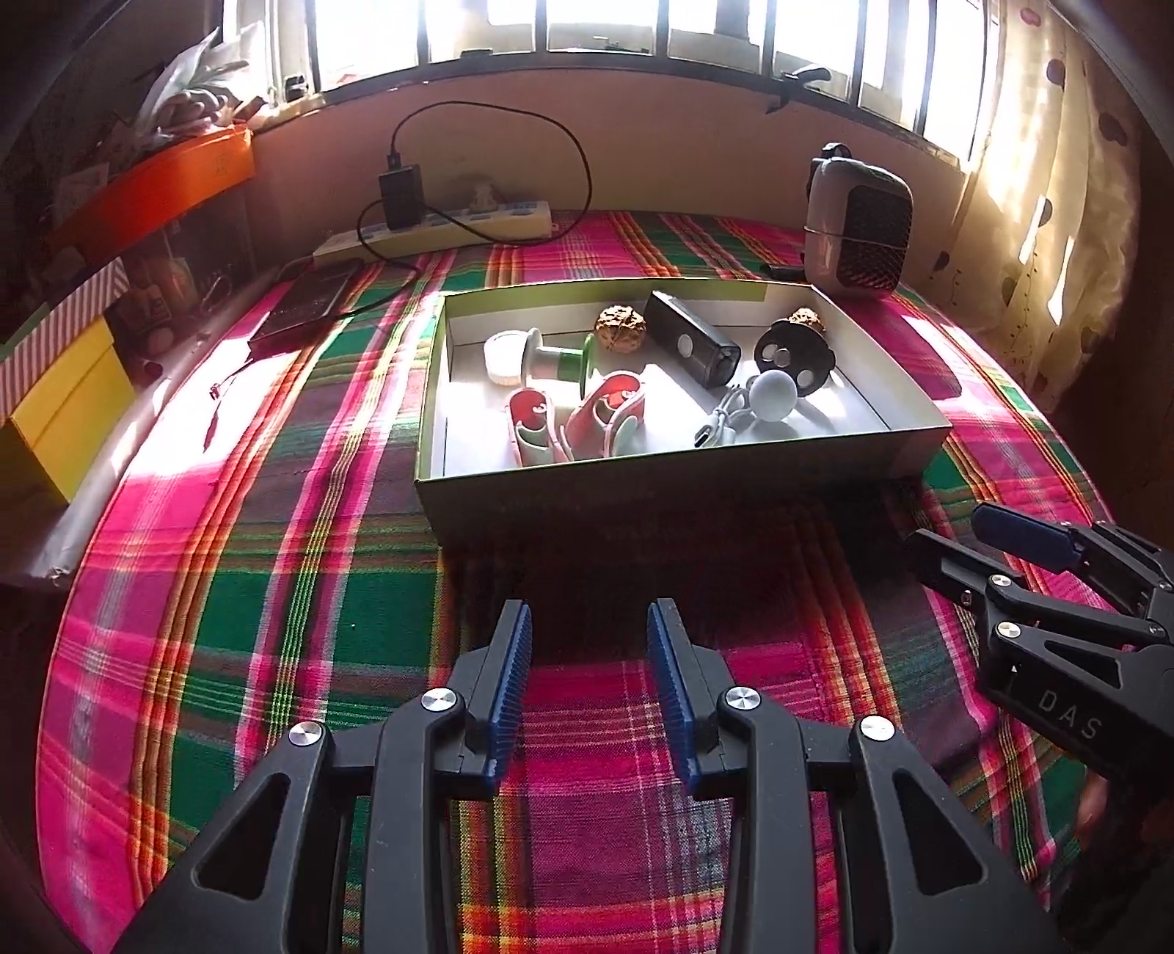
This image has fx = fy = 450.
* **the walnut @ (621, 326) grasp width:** 2.7 cm.
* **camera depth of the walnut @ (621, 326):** 22.8 cm.
